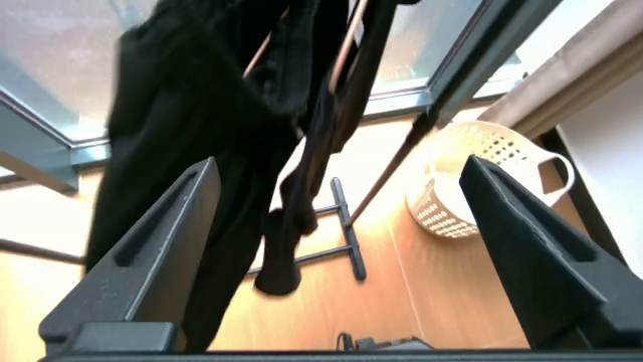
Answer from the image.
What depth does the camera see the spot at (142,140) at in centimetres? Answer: Somewhere near 19 cm.
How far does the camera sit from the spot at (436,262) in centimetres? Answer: Roughly 126 cm.
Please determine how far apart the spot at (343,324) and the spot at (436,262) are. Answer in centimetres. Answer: approx 43 cm
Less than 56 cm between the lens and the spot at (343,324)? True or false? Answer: false
